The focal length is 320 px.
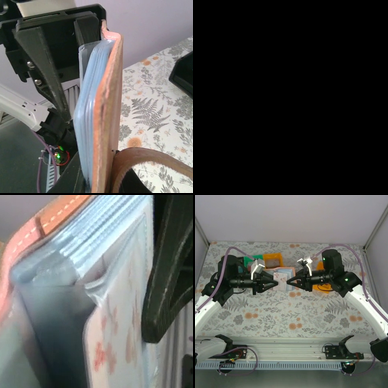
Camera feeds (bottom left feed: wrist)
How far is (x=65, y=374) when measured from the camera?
8.2 centimetres

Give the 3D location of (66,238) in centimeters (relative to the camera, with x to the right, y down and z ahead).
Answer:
(-0.7, -1.2, 7.6)

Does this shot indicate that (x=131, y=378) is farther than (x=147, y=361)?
No

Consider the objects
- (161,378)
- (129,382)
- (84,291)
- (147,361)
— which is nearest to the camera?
(84,291)

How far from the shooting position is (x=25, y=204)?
0.789m

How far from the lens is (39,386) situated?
78mm

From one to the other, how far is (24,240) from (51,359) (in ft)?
0.095

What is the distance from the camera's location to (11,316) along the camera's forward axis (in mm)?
67

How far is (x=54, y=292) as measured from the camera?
69 mm

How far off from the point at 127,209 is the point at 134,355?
4.9cm

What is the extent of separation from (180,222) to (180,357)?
1.843 feet

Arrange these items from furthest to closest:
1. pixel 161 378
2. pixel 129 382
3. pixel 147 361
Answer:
pixel 161 378
pixel 147 361
pixel 129 382

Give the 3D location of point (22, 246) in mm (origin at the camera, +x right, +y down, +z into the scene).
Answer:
(-16, -10, 73)

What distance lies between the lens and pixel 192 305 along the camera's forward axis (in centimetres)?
81.9

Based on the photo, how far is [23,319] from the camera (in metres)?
0.071

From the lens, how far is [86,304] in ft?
0.230

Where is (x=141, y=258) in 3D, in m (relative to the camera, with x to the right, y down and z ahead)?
(0.015, -0.011, 0.108)

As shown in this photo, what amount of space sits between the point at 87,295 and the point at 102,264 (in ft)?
0.041

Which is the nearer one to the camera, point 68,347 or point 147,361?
point 68,347

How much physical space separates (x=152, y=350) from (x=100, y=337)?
0.083m

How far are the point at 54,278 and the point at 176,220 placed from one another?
0.262 ft

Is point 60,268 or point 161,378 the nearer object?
point 60,268

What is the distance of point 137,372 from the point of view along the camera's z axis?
0.117 m
